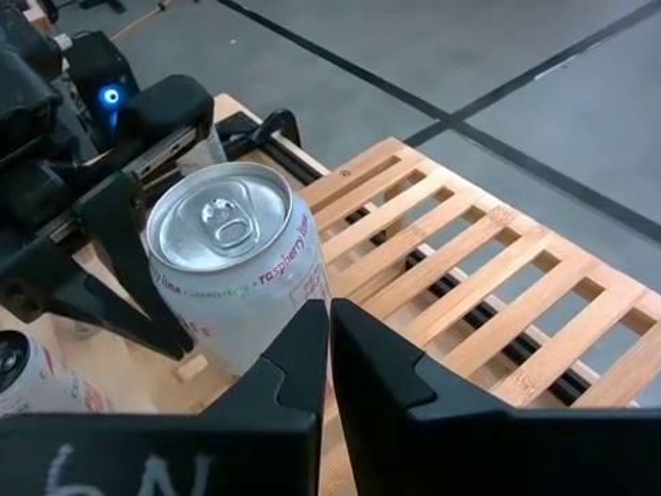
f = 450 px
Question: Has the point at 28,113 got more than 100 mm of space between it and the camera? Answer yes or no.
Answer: yes

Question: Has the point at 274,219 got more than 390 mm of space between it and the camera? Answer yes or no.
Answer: no

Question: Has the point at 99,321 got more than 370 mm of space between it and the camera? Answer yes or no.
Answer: no

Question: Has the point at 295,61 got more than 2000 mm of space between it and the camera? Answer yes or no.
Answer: yes

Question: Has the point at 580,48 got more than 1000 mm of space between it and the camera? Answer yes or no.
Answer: yes

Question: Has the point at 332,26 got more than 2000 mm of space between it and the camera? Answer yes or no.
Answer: yes

